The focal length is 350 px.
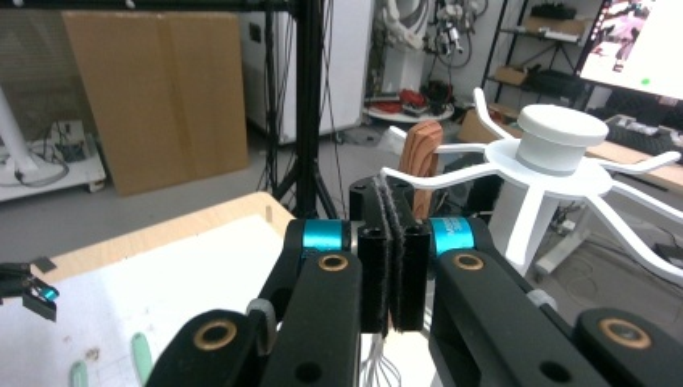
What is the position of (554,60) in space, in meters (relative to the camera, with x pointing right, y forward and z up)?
(1.642, 2.683, 1.020)

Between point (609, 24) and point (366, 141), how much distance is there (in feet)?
5.37

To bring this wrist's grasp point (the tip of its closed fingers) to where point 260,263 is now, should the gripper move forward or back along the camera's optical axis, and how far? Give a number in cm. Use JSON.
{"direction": "forward", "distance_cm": 53.3}

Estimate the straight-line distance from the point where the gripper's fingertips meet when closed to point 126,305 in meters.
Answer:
0.58

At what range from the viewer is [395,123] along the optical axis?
2975mm

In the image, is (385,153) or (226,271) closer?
(226,271)

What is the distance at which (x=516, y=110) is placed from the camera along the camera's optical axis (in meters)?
2.79

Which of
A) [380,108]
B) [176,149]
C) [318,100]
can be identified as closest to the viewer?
[318,100]

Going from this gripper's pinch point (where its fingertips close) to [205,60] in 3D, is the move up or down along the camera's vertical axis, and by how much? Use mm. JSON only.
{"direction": "up", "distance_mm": 679}

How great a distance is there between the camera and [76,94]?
6.965 feet

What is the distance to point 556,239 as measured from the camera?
182.6cm

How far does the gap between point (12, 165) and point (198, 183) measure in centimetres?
95.1

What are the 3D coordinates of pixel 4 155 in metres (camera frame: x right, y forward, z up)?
(-1.882, 1.939, 0.206)

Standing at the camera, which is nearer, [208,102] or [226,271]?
[226,271]

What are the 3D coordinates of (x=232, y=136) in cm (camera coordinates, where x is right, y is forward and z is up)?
(-64.3, 205.7, 33.1)

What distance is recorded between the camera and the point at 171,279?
0.60m

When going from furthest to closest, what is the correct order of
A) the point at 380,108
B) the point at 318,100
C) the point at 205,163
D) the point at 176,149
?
the point at 380,108
the point at 205,163
the point at 176,149
the point at 318,100

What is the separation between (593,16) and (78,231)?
3.36 meters

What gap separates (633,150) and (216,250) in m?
1.44

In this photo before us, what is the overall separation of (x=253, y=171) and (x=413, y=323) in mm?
2167

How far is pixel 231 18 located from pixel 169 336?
1679mm

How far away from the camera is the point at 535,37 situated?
104.41 inches

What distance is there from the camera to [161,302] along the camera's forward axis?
558mm

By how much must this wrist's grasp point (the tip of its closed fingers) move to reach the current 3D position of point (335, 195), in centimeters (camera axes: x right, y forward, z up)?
(-4.6, 195.6, -1.3)

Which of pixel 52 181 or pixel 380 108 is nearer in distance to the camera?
pixel 52 181

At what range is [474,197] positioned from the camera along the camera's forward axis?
164.9cm

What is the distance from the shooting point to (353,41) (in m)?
2.32
